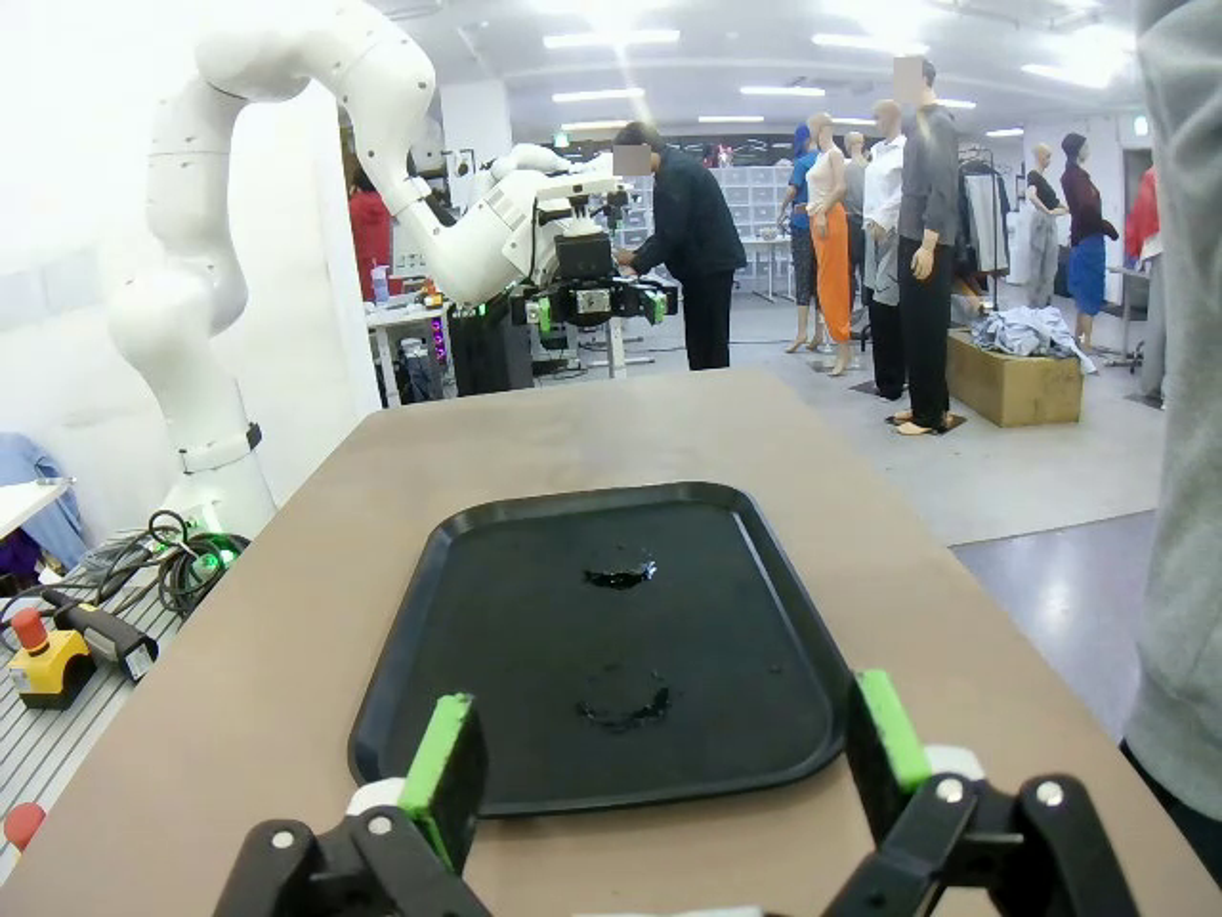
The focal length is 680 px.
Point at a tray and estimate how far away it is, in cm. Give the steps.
Position in the image: (634, 635)
Edge pixels: (375, 672), (824, 627)
Apparent span = √((824 − 375)² + (672 − 627)²) = 451 px
Actual span ≈ 26.5 cm
Depth = focal length × actual span ÷ apparent span = 680 × 26.5 ÷ 451 = 40.0 cm
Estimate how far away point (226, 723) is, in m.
0.357
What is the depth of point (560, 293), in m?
0.628
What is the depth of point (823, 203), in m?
3.760
